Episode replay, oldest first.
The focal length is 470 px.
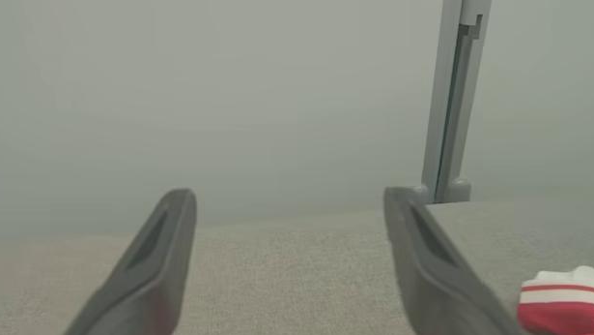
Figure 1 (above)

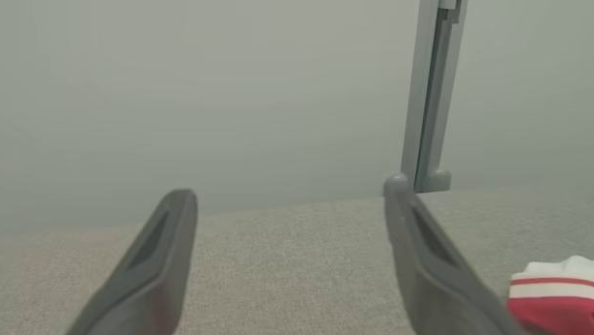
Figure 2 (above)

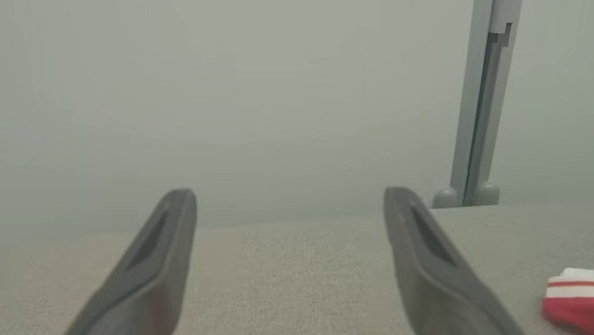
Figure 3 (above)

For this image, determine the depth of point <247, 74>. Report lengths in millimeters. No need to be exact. It's roughly 672 millimeters from the lens.
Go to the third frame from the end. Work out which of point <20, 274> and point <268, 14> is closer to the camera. It looks like point <20, 274> is nearer.
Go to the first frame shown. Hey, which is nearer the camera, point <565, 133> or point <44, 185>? Closer: point <44, 185>
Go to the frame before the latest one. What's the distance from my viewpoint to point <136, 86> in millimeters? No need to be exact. Approximately 608 millimeters.
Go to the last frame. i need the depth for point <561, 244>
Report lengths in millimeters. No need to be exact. Roughly 407 millimeters.
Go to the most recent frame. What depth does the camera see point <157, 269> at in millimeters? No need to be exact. The camera is 81 millimeters from point <157, 269>.
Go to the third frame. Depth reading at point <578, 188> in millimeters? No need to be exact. I'd say 825 millimeters.
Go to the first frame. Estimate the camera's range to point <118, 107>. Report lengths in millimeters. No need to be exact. Looks like 640 millimeters.
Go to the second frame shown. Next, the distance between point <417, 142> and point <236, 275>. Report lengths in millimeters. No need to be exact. About 489 millimeters.
